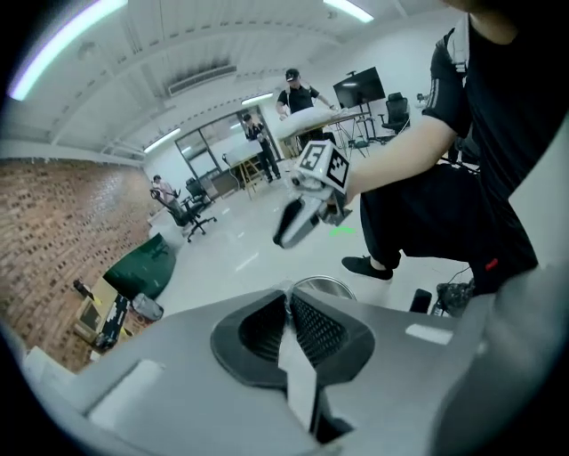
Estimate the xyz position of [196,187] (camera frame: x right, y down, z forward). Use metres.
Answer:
(-2.737, -1.120, 3.575)

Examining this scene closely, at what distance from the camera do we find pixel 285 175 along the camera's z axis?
2.945m

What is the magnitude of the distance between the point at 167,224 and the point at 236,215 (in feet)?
4.906

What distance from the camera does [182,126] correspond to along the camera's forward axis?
282.7 cm

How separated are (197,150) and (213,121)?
3.452 ft

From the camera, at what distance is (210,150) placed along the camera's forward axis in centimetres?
359.5

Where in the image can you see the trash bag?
(293, 370)

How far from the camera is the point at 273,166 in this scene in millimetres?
2836

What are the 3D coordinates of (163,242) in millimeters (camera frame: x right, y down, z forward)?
(-1815, 273, 1570)

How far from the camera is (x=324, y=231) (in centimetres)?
103.3

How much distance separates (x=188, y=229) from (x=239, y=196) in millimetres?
1361

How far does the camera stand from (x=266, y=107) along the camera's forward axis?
3564 mm

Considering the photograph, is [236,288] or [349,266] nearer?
[349,266]

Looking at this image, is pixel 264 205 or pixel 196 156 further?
pixel 196 156

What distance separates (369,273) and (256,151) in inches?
93.52

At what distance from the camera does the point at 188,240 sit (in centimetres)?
202.4

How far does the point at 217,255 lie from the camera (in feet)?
4.463

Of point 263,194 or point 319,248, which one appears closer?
point 319,248
